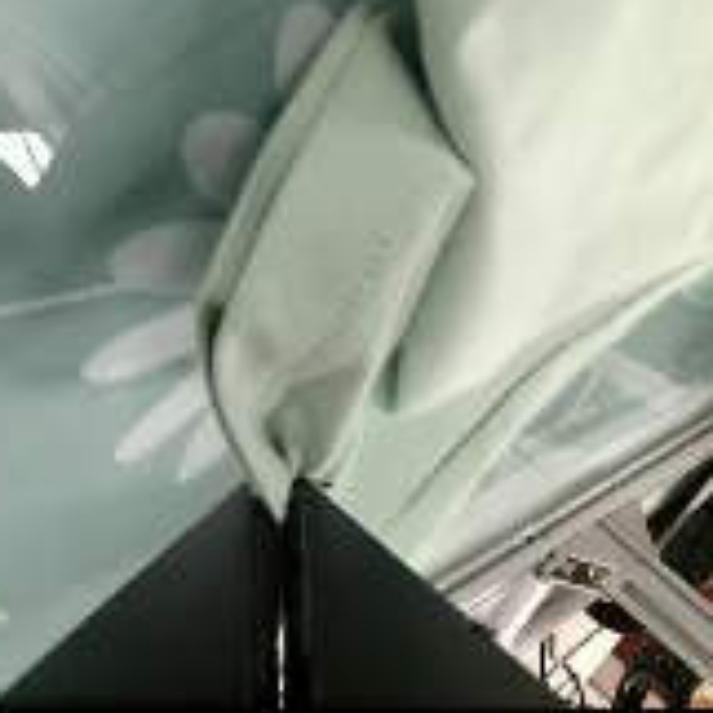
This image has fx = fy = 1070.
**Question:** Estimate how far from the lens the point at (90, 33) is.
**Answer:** I'd say 0.125 m.

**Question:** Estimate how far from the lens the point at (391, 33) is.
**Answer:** I'd say 0.156 m.

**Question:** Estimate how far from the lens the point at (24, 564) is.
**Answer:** I'd say 0.196 m.

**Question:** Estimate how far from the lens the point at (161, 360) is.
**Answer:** I'd say 0.181 m.

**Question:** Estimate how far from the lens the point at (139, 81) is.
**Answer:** I'd say 0.136 m.

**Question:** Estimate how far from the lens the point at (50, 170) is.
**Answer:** I'd say 0.135 m.

